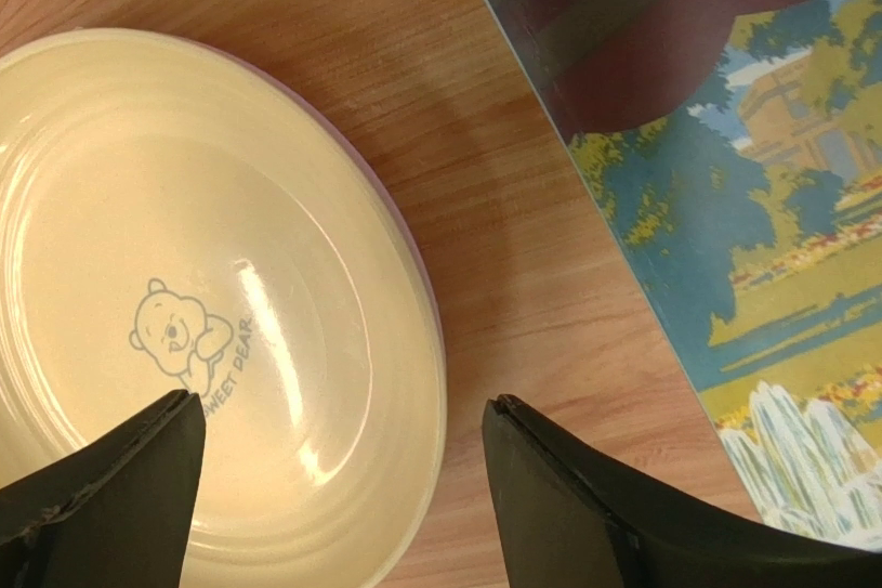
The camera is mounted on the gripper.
The approach depth from the fingertips to the tan plate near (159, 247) is about 8.3 cm.
